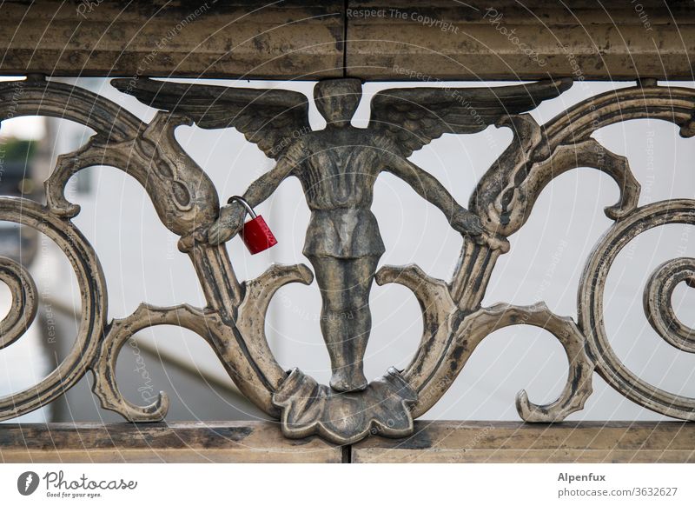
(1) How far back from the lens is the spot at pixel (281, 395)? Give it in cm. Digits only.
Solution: 166.6
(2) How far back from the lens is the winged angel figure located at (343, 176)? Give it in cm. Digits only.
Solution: 165.2
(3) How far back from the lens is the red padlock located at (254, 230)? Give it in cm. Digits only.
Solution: 167.3
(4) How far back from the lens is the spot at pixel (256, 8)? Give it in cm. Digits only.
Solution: 159.3
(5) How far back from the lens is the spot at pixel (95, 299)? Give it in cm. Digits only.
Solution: 165.7
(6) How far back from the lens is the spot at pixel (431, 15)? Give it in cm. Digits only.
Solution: 160.4
